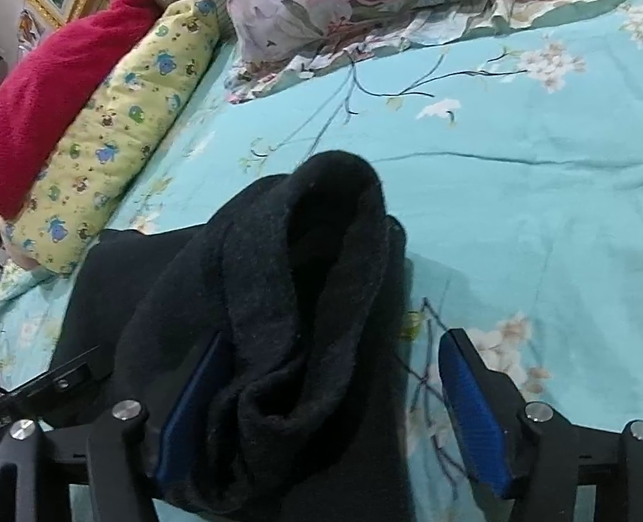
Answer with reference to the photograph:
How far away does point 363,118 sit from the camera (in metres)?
0.256

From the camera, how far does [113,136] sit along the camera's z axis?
502 mm

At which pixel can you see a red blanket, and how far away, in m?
(49,97), 0.465 m

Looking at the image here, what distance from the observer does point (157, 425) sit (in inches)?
2.83

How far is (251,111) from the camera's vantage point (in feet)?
1.274

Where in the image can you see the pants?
(300, 323)

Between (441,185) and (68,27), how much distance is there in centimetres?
73.2

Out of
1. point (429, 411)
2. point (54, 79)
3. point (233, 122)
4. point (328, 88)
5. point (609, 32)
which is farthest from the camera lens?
point (54, 79)

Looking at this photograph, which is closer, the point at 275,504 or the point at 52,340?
the point at 275,504

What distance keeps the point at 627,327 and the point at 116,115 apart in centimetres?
62.4

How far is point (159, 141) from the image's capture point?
558 millimetres

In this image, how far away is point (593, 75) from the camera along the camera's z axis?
6.05 inches

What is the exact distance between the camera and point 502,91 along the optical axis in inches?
7.55

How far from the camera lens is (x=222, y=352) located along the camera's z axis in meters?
0.106

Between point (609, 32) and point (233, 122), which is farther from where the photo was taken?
point (233, 122)

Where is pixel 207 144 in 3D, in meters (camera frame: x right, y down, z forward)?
(-0.130, -0.130, 0.413)

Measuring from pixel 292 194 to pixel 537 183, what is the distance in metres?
0.113

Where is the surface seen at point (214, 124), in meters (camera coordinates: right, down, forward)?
(-0.130, -0.163, 0.437)

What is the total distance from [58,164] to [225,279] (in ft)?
1.846
